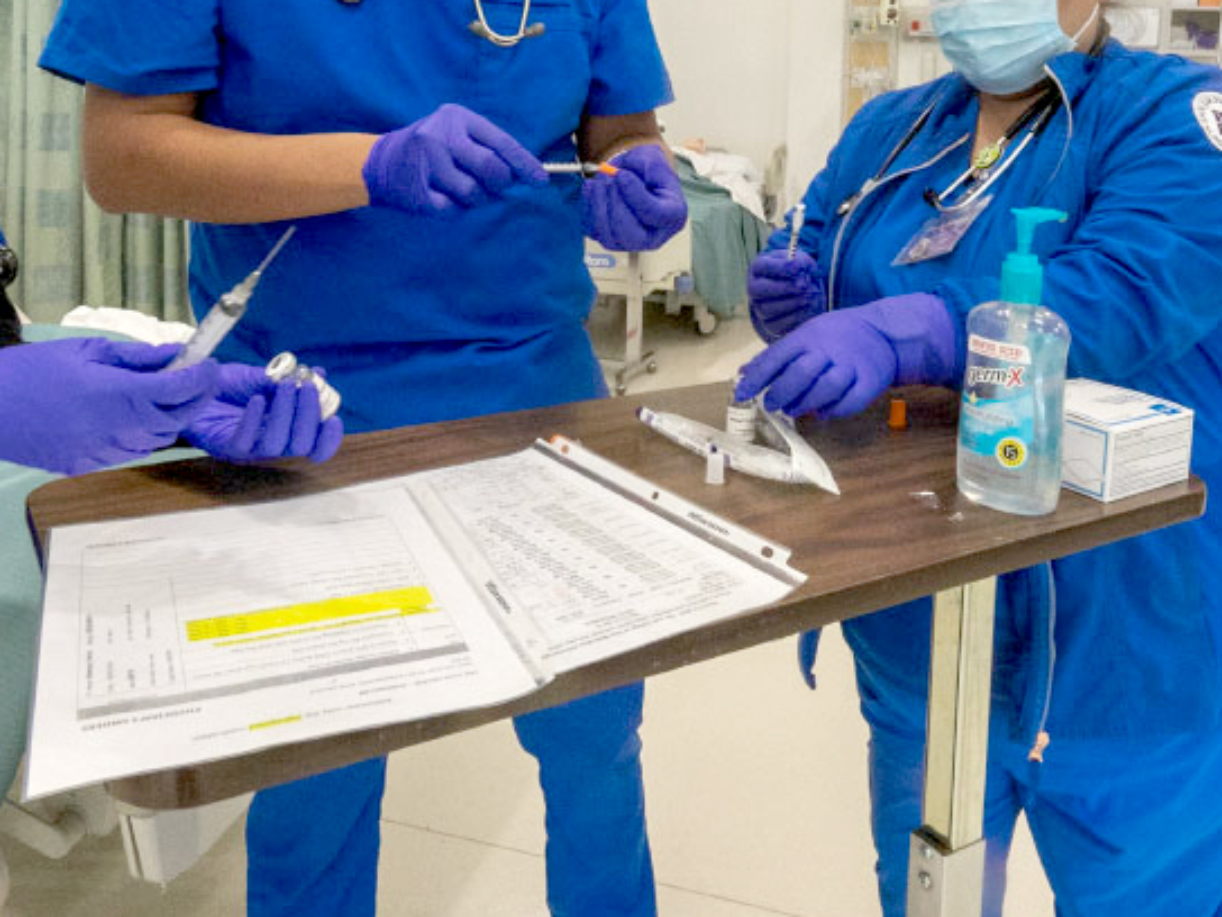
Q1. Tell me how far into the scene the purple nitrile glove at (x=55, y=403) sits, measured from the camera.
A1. ~898 millimetres

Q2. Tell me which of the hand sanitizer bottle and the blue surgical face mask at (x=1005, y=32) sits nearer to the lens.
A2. the hand sanitizer bottle

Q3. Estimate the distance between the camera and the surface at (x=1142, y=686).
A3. ~1165 millimetres

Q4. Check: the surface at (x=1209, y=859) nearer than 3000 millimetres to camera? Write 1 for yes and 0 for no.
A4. 1

